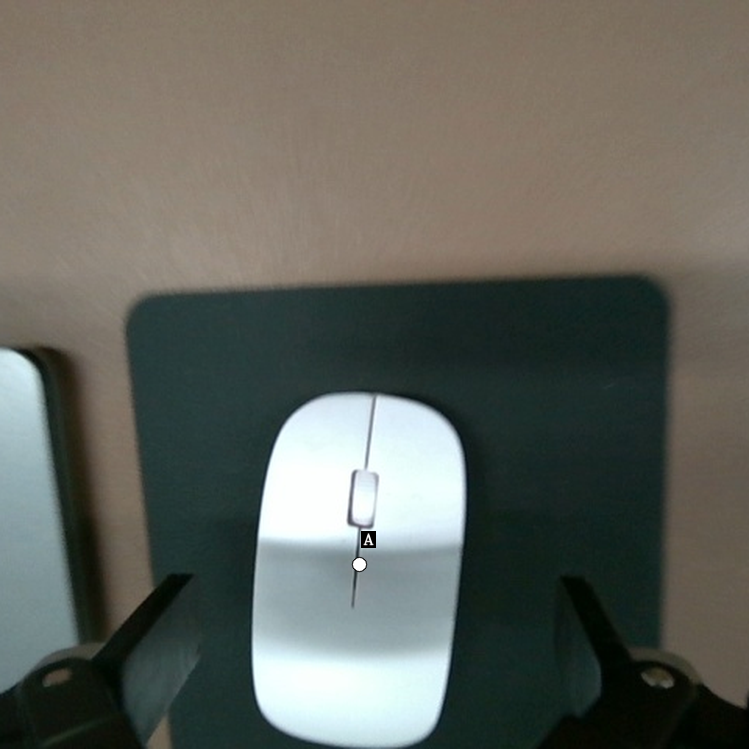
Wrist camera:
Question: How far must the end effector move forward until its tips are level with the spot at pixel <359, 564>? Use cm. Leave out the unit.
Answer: 1.1

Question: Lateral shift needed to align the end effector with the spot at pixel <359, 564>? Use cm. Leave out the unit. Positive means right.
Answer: -0.6

